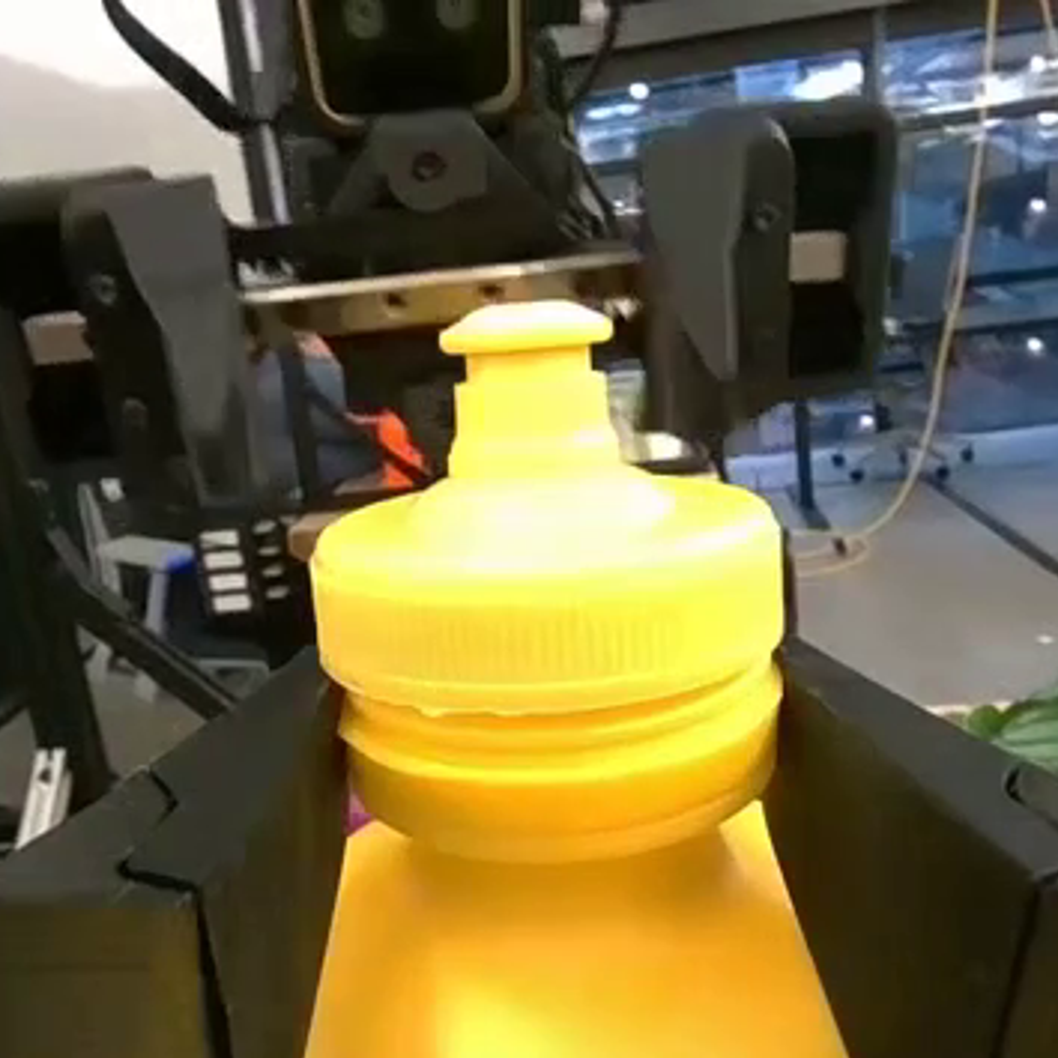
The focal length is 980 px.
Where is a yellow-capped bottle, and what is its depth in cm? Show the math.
Pixel: (566, 939)
Opposite edges: (345, 688), (778, 688)
Span in pixels = 778 − 345 = 433 px
Physical span ≈ 3.9 cm
Distance = focal length × physical span ÷ span in pixels = 980 × 3.9 ÷ 433 = 8.8 cm
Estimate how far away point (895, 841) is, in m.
0.076
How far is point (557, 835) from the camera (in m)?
0.079
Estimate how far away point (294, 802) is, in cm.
7.9
